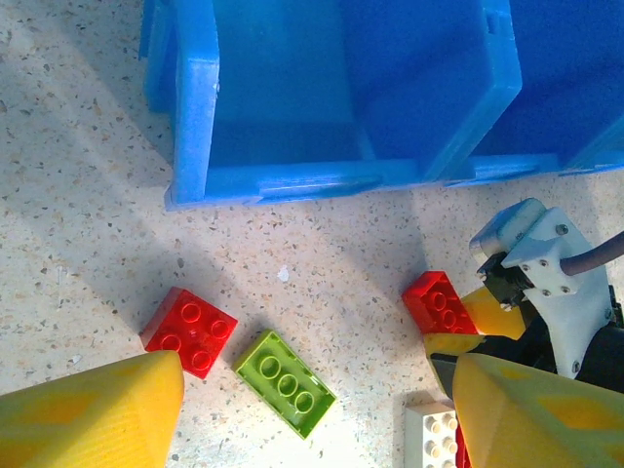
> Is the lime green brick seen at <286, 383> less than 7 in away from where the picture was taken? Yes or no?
No
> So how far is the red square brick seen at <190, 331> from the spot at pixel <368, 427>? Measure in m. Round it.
About 0.16 m
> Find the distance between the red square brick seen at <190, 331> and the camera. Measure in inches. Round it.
About 7 in
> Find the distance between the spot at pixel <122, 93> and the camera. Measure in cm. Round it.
About 21 cm
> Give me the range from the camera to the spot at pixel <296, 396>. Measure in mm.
About 226 mm
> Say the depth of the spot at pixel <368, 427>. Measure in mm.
About 261 mm
